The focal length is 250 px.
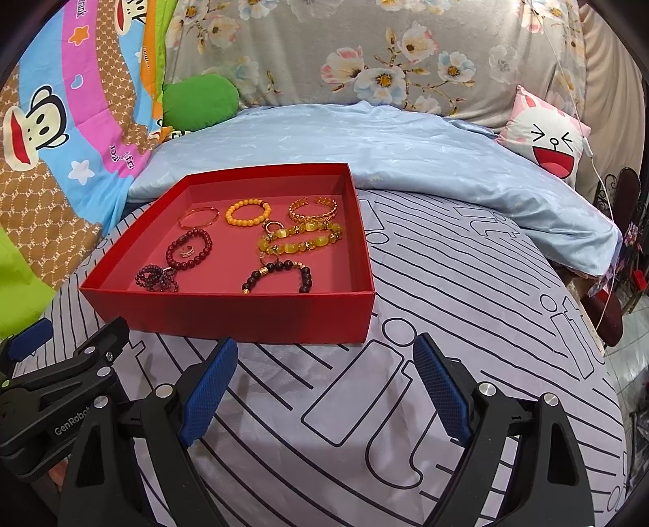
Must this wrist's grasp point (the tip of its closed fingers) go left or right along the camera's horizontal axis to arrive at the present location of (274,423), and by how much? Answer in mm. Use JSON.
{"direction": "left", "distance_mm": 31}

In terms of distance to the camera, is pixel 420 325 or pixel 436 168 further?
pixel 436 168

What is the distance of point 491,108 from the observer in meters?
0.735

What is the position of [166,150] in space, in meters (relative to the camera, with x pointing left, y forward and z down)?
(0.433, 0.522, -0.333)

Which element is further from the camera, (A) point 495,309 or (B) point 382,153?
(B) point 382,153

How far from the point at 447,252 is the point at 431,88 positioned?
982mm

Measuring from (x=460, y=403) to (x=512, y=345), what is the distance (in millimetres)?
139

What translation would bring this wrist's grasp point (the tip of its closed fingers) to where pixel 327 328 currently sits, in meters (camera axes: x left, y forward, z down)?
(0.000, 0.022, -0.003)

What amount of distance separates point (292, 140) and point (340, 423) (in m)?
0.506

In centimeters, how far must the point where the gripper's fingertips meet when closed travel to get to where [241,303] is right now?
5.3

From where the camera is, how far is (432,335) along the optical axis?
16.9cm

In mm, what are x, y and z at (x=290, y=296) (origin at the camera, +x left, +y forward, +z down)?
(19, 131, 13)

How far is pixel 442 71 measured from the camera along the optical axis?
0.701m

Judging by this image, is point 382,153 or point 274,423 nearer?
point 274,423

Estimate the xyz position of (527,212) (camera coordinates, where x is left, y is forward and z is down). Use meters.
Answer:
(-0.355, 0.326, -0.107)

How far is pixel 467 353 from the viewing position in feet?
0.507

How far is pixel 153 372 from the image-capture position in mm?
142

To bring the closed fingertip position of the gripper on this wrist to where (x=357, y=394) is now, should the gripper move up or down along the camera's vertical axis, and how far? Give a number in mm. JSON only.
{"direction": "down", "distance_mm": 37}

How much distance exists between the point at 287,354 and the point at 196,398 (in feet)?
0.310

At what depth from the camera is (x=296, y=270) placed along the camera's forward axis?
8.71 inches

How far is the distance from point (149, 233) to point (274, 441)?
25.9 cm

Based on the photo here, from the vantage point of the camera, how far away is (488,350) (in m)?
0.153

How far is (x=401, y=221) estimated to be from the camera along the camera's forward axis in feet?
0.931

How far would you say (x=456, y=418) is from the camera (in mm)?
63

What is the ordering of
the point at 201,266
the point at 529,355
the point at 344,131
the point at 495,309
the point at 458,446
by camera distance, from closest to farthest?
the point at 458,446, the point at 529,355, the point at 495,309, the point at 201,266, the point at 344,131

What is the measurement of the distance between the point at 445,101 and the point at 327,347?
1.144 metres

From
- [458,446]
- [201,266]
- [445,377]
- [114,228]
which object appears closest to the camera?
[445,377]
